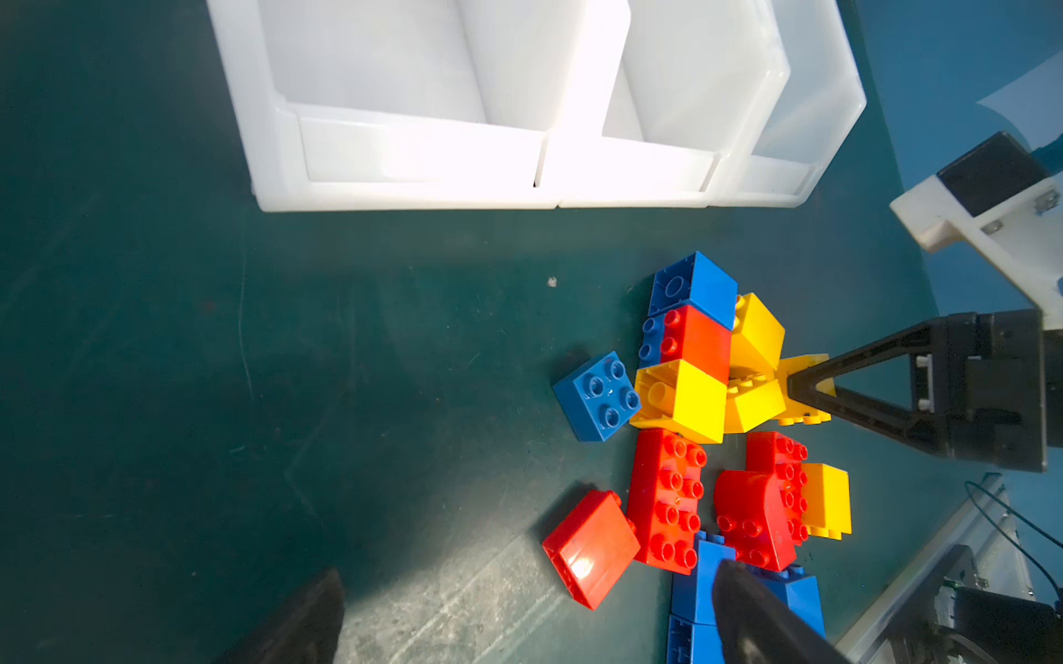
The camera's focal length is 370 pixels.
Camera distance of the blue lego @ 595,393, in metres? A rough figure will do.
0.18 metres
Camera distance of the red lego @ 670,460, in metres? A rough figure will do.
0.20 metres
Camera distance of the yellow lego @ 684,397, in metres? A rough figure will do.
0.19 metres
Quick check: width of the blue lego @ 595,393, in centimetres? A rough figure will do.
4 centimetres
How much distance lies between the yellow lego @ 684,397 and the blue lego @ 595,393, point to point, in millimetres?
51 millimetres
